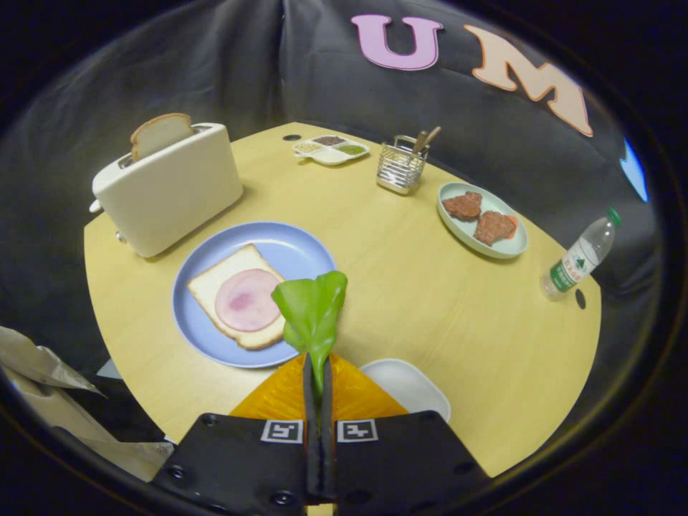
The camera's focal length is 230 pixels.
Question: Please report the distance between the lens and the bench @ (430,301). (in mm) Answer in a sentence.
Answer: From the lens, the bench @ (430,301) is about 300 millimetres away.

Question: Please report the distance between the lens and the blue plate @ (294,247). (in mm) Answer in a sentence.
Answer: From the lens, the blue plate @ (294,247) is about 313 millimetres away.

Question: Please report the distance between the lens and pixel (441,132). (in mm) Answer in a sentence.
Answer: From the lens, pixel (441,132) is about 556 millimetres away.

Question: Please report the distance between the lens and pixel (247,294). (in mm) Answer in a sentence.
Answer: From the lens, pixel (247,294) is about 242 millimetres away.

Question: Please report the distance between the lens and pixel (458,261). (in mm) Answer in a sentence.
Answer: From the lens, pixel (458,261) is about 350 millimetres away.

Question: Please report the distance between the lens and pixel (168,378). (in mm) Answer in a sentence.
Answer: From the lens, pixel (168,378) is about 185 millimetres away.

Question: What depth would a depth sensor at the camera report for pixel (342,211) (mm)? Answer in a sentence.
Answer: Measured from the camera, pixel (342,211) is 401 millimetres away.

